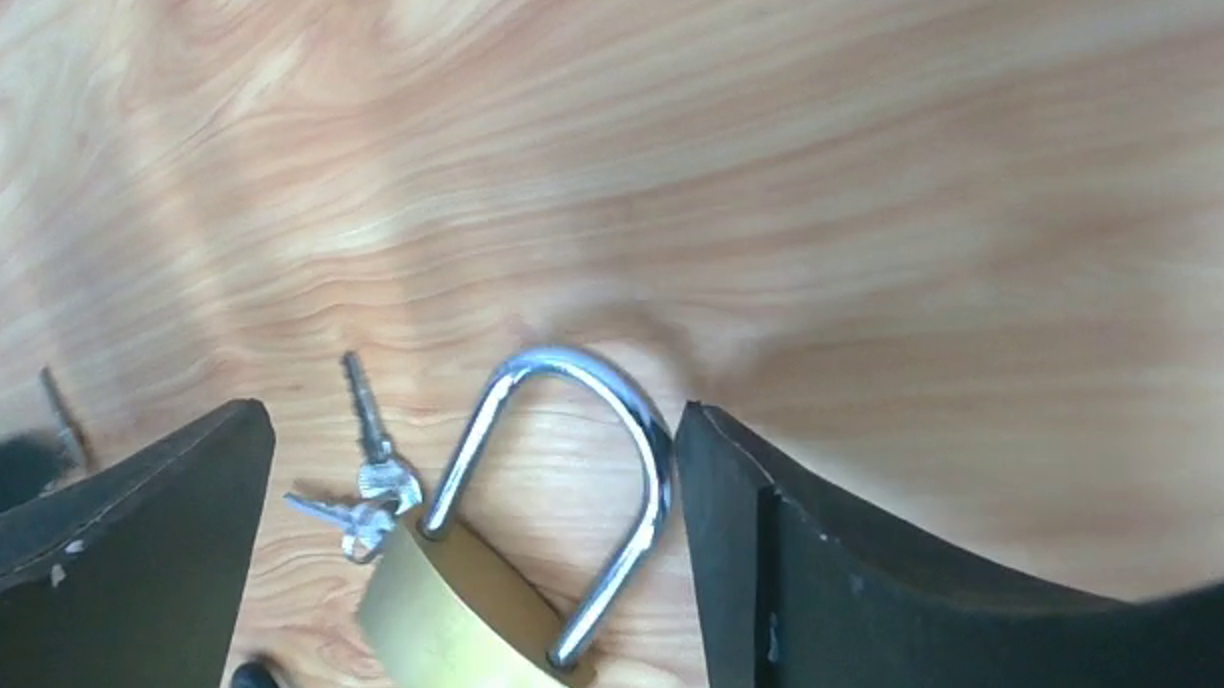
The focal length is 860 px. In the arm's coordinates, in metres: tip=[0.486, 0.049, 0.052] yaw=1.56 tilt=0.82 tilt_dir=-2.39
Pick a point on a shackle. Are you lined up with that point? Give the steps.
Shackle: pixel (565, 363)
Spot straight below the gripper: (542, 379)
Error right in the image ≈ 0.006 m
Error up in the image ≈ 0.005 m
Image right, in the arm's axes = (cos(yaw), sin(yaw)) = (cos(1.56), sin(1.56)) = (0.011, 1.000)
Image up, in the arm's axes = (-sin(yaw), cos(yaw)) = (-1.000, 0.011)
Move = error right × image right + error up × image up = 0.006 × (0.011, 1.000) + 0.005 × (-1.000, 0.011) = (-0.005, 0.006) m
New position = tip + move = (0.486, 0.049) + (-0.005, 0.006) = (0.481, 0.055) m
Length of the move = √((-0.005)² + 0.006²) = 0.008 m
Lined up (within 0.02 m)? 0.008 < 0.02, so yes
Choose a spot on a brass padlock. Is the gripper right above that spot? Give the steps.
Brass padlock: pixel (477, 649)
Spot straight below the gripper: (542, 379)
Error right in the image ≈ -0.012 m
Error up in the image ≈ -0.066 m
Image right, in the arm's axes = (cos(yaw), sin(yaw)) = (cos(1.56), sin(1.56)) = (0.011, 1.000)
Image up, in the arm's axes = (-sin(yaw), cos(yaw)) = (-1.000, 0.011)
Move = error right × image right + error up × image up = -0.012 × (0.011, 1.000) + (-0.066) × (-1.000, 0.011) = (0.066, -0.013) m
New position = tip + move = (0.486, 0.049) + (0.066, -0.013) = (0.552, 0.036) m
Length of the move = √(0.066² + (-0.013)²) = 0.067 m
Lined up (within 0.02 m)? 0.067 ≥ 0.02, so no
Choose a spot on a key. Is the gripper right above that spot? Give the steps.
Key: pixel (389, 479)
Spot straight below the gripper: (542, 379)
Error right in the image ≈ -0.051 m
Error up in the image ≈ -0.042 m
Image right, in the arm's axes = (cos(yaw), sin(yaw)) = (cos(1.56), sin(1.56)) = (0.011, 1.000)
Image up, in the arm's axes = (-sin(yaw), cos(yaw)) = (-1.000, 0.011)
Move = error right × image right + error up × image up = -0.051 × (0.011, 1.000) + (-0.042) × (-1.000, 0.011) = (0.041, -0.051) m
New position = tip + move = (0.486, 0.049) + (0.041, -0.051) = (0.527, -0.002) m
Length of the move = √(0.041² + (-0.051)²) = 0.065 m
Lined up (within 0.02 m)? 0.065 ≥ 0.02, so no
